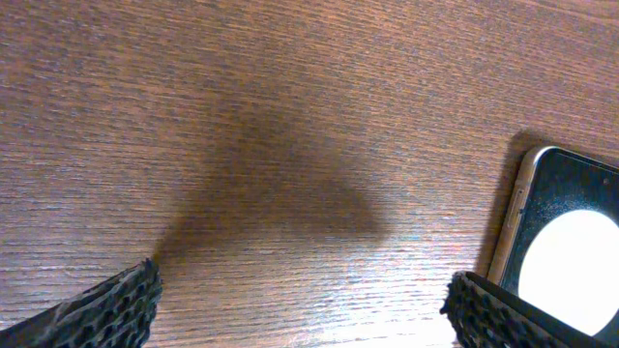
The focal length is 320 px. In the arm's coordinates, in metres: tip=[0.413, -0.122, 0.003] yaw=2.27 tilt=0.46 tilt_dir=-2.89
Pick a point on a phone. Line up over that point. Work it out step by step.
Phone: pixel (555, 261)
Where the gripper would land: (298, 269)
Gap right in the image ≈ 0.108 m
Gap up in the image ≈ -0.003 m
Image right, in the arm's axes = (cos(yaw), sin(yaw)) = (cos(2.27), sin(2.27)) = (-0.644, 0.765)
Image up, in the arm's axes = (-sin(yaw), cos(yaw)) = (-0.765, -0.644)
Move = gap right × image right + gap up × image up = 0.108 × (-0.644, 0.765) + (-0.003) × (-0.765, -0.644) = (-0.067, 0.085) m
Goal = tip + move = (0.413, -0.122) + (-0.067, 0.085) = (0.346, -0.037) m
Distance to move = √((-0.067)² + 0.085²) = 0.108 m
Already lined up (within 0.02 m)? 0.108 ≥ 0.02, so no
